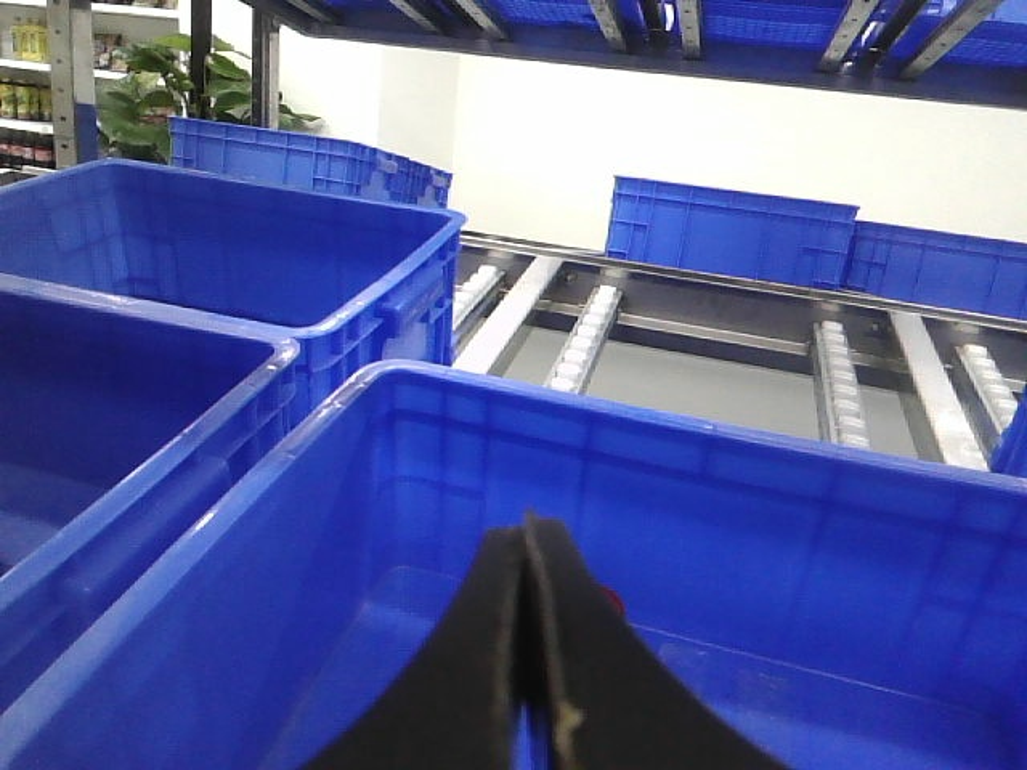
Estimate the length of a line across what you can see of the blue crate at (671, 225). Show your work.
Actual size ≈ 41.7 cm
Edges: (611, 218), (847, 248)
Size in pixels = √((847 - 611)² + (248 - 218)²) = 238 px
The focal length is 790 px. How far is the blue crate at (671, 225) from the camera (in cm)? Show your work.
Depth = focal length · actual size / size in pixels = 790 · 41.7 / 238 = 138.4 cm
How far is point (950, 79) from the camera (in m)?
1.826
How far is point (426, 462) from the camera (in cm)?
51.7
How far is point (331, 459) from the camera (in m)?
0.444
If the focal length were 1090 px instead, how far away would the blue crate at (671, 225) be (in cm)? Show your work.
Depth = focal length · actual size / size in pixels = 1090 · 41.7 / 238 = 191.0 cm
